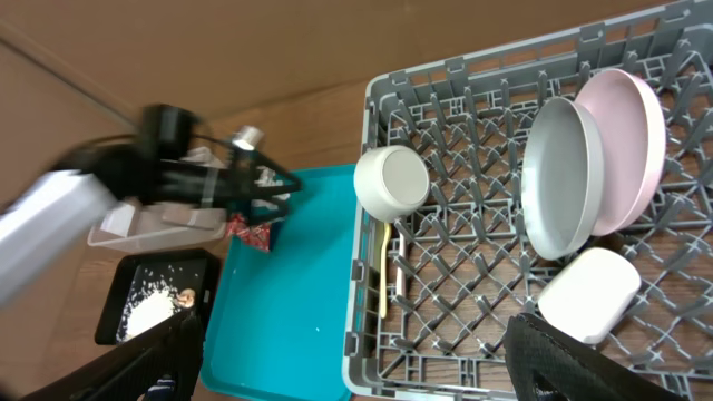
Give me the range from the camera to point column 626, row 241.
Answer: It's 44.8 cm away.
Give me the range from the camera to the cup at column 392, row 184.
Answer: It's 50.7 cm away.
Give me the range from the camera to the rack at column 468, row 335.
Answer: It's 48.4 cm away.
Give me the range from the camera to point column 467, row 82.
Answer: It's 60.9 cm away.
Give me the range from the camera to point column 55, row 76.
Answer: It's 92.0 cm away.
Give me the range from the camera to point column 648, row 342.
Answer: It's 40.3 cm away.
